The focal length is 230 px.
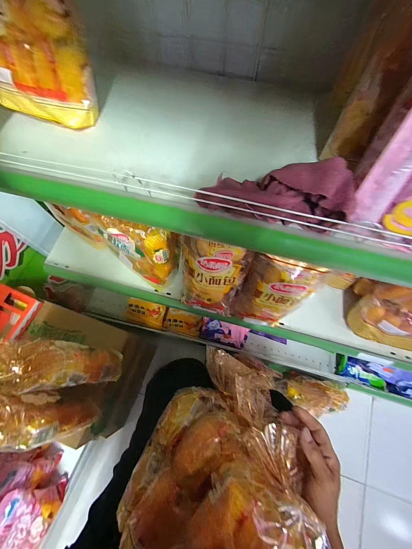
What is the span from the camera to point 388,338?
0.458 m

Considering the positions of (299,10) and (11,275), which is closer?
(299,10)

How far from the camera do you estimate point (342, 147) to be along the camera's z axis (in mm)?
275

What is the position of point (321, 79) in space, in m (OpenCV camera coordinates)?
(0.166, -0.280, 0.331)

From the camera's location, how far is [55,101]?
12.58 inches

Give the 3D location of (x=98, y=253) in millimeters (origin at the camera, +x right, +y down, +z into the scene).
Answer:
(-279, -54, 599)

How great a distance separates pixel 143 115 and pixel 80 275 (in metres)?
0.404

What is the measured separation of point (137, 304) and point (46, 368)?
0.350m

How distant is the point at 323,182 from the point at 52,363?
488 millimetres

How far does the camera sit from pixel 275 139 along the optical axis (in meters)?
0.352

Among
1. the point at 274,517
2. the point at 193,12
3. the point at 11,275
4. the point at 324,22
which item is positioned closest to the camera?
the point at 274,517

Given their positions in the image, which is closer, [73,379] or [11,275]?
[73,379]

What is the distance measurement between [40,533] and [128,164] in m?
0.849

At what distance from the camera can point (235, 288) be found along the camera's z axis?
0.398 m

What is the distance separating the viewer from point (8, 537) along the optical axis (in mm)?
507

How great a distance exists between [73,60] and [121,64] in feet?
0.622

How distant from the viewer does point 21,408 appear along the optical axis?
0.390m

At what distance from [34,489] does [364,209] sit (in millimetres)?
878

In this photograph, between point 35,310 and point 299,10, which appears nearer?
point 299,10

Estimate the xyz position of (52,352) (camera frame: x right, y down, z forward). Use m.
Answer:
(-0.271, 0.137, 0.407)

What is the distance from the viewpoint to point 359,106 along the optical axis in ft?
0.823

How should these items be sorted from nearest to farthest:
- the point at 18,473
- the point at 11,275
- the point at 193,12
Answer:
the point at 193,12
the point at 18,473
the point at 11,275

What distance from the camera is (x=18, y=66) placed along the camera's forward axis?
29.4 centimetres
